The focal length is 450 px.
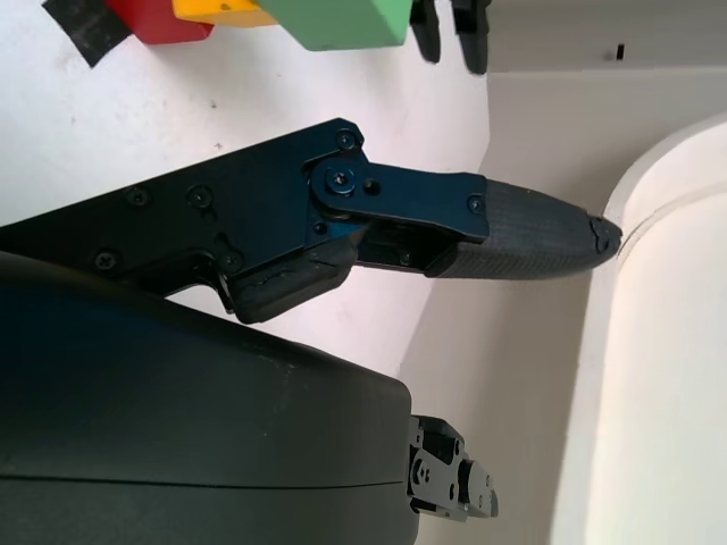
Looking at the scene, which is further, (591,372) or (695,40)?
(695,40)

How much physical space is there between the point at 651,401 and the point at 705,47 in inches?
42.86

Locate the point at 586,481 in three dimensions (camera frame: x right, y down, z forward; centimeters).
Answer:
(29.7, 29.0, 61.6)

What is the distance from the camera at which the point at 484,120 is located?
92.5 centimetres

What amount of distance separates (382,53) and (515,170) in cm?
63.9

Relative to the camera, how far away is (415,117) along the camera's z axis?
590mm

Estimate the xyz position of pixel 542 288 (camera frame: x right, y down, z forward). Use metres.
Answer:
(0.327, 0.029, 0.863)

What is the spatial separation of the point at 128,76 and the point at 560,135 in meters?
1.094

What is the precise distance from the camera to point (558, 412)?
2.327 ft

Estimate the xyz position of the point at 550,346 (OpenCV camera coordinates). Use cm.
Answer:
(31.4, 12.9, 79.0)

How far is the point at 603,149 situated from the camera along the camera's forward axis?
1063mm

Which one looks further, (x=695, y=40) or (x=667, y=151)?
(x=695, y=40)

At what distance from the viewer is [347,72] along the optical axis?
1.380 ft

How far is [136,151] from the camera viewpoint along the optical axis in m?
0.245

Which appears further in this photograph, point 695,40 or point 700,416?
point 695,40

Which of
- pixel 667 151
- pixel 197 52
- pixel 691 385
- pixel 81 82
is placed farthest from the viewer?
pixel 667 151

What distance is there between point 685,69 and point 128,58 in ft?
5.073

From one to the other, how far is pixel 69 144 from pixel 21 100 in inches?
1.00

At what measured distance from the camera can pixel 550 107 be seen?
1.224 metres

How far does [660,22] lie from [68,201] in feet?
5.379

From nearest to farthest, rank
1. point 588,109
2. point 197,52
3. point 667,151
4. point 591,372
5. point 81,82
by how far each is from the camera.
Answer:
point 81,82
point 197,52
point 591,372
point 667,151
point 588,109

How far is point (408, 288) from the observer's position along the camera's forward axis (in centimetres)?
69.2

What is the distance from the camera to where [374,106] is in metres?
0.481
